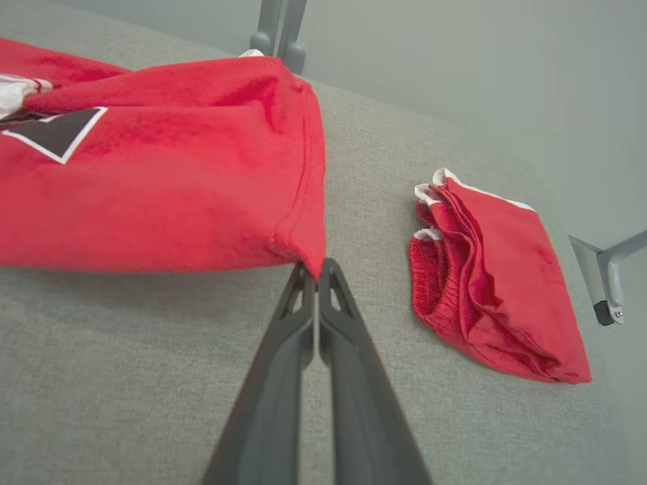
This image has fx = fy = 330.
Would the folded red garment located at (493, 269) be more than 15 in from the camera in this shot? Reply YES or NO.
Answer: NO.
Is distance camera to the spot at (245, 292) smaller than 4 in? Reply YES or NO.
Answer: NO.
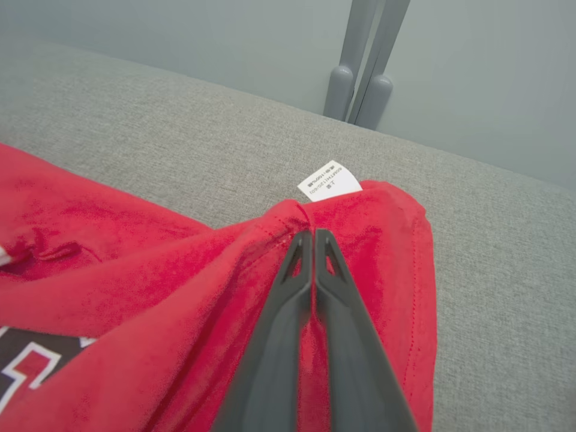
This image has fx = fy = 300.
Would the white label located at (330, 179) be more than 10 in from the camera in this shot? Reply YES or NO.
Answer: NO.
Is distance camera to the spot at (331, 26) smaller than 35 in? Reply YES or NO.
Answer: YES.
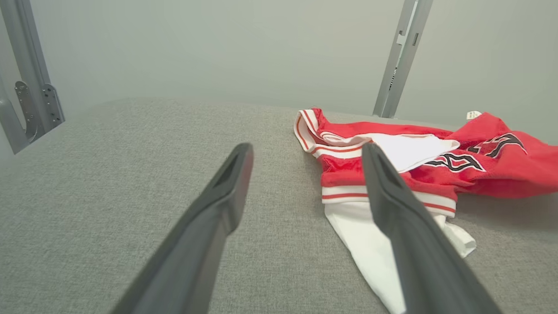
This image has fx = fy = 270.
Would the spot at (294, 204) be more than 20 in from the camera in this shot? Reply YES or NO.
Answer: NO.
Is distance camera to the spot at (250, 240) smaller than 5 in? Reply YES or NO.
Answer: NO.
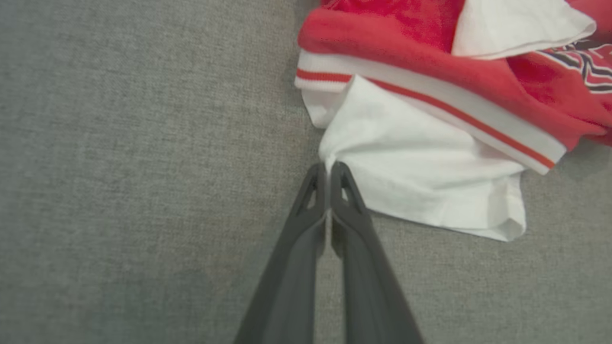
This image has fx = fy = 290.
Would the white sleeve located at (414, 182) be more than 2.2 in from the camera in this shot? Reply YES or NO.
Answer: YES.
Is distance camera to the spot at (431, 280) smaller than 2.4 in? Reply YES or NO.
Answer: NO.
